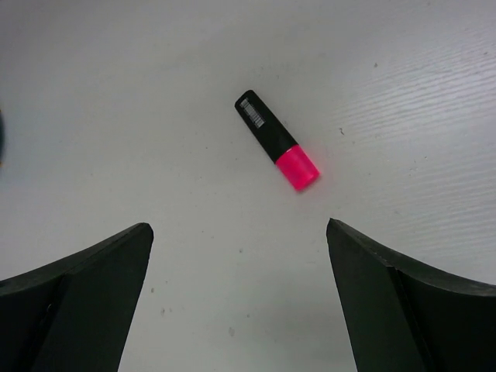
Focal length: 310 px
<question>Does reaching the salmon-pink pen at [280, 145] mean moving the hand left or right? Format: JSON</question>
<answer>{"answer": "right"}</answer>
<question>Estimate the camera's range to the salmon-pink pen at [280, 145]. Answer in centimeters. Format: JSON</question>
<answer>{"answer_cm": 26.7}</answer>
